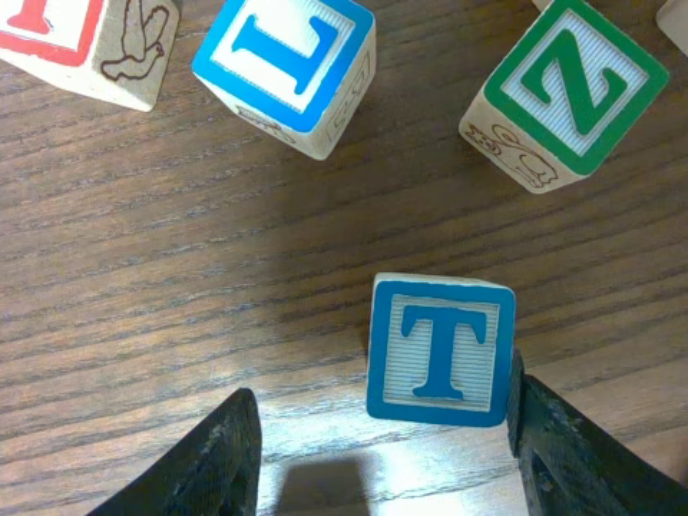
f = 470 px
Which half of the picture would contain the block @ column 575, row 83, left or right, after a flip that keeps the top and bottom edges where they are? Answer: Left.
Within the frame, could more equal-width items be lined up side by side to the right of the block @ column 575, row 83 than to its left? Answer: No.
